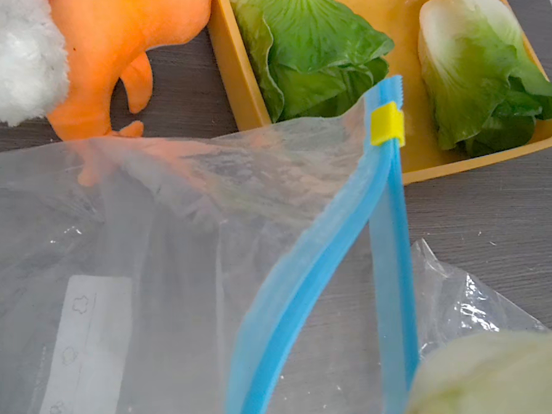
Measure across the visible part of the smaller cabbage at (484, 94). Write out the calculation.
Actual span: about 16.7 cm
Edge pixels: (428, 1), (516, 146)
Span in the image = sqrt((516 - 428)^2 + (146 - 1)^2) = 170 px
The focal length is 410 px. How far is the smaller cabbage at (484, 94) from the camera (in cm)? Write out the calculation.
Distance from the camera = focal length * actual span / span in the image = 410 * 16.7 / 170 = 40.3 cm
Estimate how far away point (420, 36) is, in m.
0.454
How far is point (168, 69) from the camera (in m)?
0.372
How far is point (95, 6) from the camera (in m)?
0.280
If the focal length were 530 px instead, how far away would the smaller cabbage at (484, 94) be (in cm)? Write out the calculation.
Distance from the camera = focal length * actual span / span in the image = 530 * 16.7 / 170 = 52.1 cm
